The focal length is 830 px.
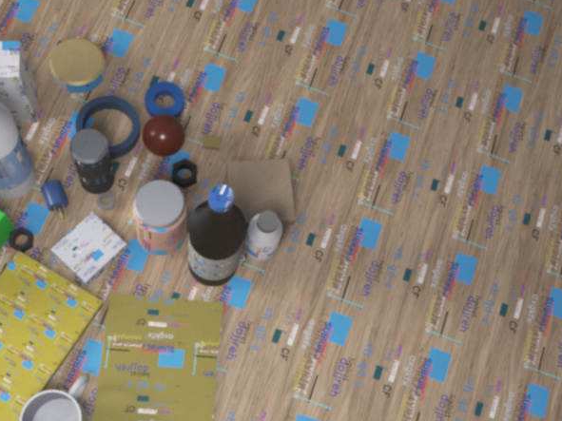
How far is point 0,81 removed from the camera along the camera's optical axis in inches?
46.63

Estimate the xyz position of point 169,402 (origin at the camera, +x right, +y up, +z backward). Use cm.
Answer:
(-16.0, -27.6, -119.2)

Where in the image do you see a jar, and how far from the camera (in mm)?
(160, 217), 1141 mm

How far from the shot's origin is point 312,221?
4.316ft

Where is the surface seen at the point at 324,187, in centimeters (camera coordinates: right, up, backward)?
(7.1, 3.7, -133.7)

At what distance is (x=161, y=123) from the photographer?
1.270 meters

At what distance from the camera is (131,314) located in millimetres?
1227

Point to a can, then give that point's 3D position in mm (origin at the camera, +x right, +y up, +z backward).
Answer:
[92,161], at (-263, 69, -1168)

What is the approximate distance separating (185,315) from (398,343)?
32.9cm

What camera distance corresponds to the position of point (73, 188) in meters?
1.290

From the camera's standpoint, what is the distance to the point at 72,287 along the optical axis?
48.02 inches

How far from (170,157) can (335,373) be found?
1.399ft

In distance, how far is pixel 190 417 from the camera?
3.898 feet

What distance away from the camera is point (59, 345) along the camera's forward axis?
46.87 inches

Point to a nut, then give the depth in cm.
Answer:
[184, 165], 130.9 cm
